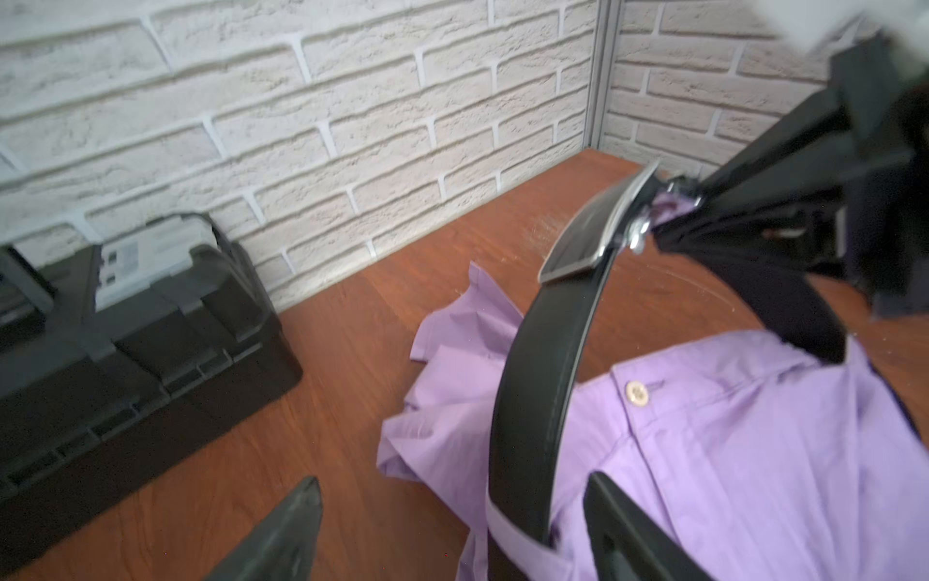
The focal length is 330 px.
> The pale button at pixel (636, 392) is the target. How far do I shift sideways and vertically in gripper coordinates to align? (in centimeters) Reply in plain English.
The alignment correction needed for the pale button at pixel (636, 392) in the tool frame is 10.5 centimeters right and 4.3 centimeters down.
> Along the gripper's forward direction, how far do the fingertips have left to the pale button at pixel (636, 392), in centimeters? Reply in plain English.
Along the tool axis, the pale button at pixel (636, 392) sits beyond the tool tip by 8.5 centimeters.
